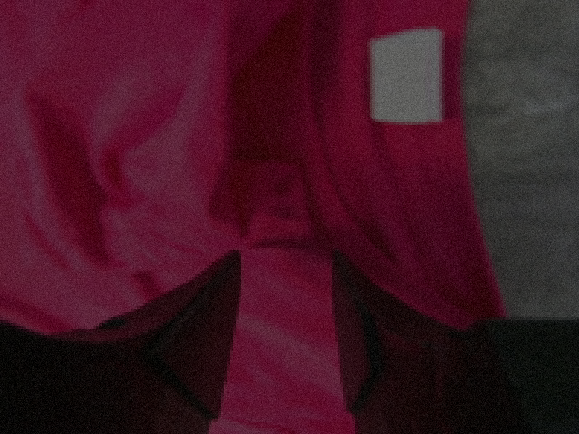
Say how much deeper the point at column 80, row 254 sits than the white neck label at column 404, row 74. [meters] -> 0.076 metres
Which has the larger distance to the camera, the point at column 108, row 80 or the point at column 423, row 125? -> the point at column 108, row 80
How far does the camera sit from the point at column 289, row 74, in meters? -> 0.134 metres
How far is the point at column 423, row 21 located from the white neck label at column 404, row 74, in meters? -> 0.022 metres
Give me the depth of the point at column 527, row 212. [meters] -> 0.128 metres
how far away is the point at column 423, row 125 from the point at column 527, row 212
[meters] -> 0.050 metres
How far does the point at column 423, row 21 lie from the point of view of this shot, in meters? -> 0.114 metres
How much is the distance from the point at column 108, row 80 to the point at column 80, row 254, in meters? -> 0.091 metres
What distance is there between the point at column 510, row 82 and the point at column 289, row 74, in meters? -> 0.075 metres
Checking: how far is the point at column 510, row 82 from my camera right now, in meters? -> 0.115 metres
